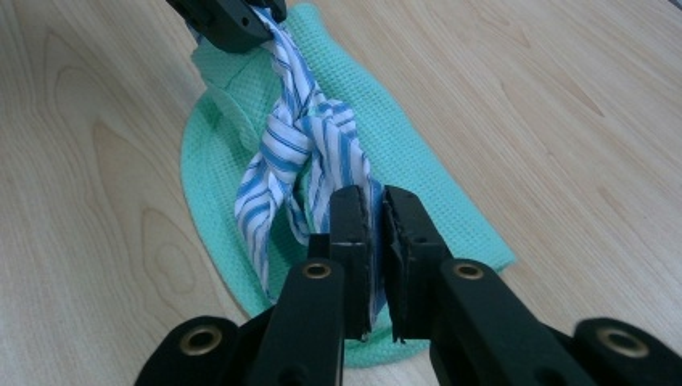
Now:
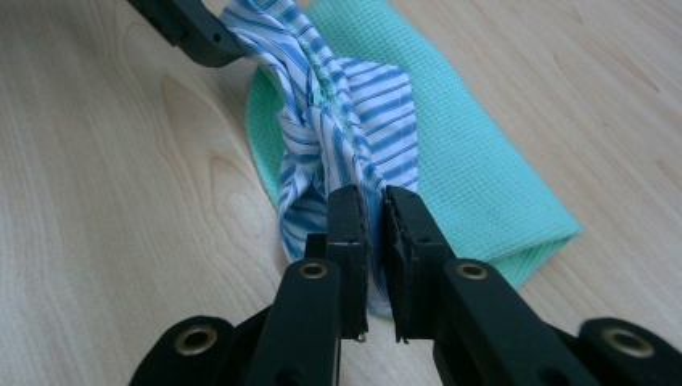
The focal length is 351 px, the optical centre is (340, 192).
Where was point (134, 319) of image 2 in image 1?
out of view
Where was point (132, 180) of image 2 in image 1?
[57, 238]
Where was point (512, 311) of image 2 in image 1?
on the gripper
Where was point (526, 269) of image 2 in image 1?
hidden
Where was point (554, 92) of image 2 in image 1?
[499, 121]
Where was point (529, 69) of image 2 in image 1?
[476, 99]
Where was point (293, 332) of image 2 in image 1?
on the gripper
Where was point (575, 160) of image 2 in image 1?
[518, 191]
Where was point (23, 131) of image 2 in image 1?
out of view
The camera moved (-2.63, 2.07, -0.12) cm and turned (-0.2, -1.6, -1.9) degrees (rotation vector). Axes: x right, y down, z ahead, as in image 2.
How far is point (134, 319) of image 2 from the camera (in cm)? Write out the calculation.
Same point in image 1: out of view, so can't triangulate
Depth ≈ 13.1 cm
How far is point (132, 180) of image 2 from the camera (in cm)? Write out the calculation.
Same point in image 1: (57, 238)
Lens distortion: small
Corrected for the turn = (57, 238) rotated by (0.2, 1.6, 1.9) degrees = (72, 227)
Disparity in x = 72 - 132 = -60 px
Pixels from centre = 72 - 340 = -268 px
Depth = (focal length · move right - pixels from centre · move ahead) / disparity = (351 · (-2.63) - (-268) · (-0.12)) / (-60) = (-923.13 - 32.16) / (-60) = -955.29 / (-60) = 15.9 cm
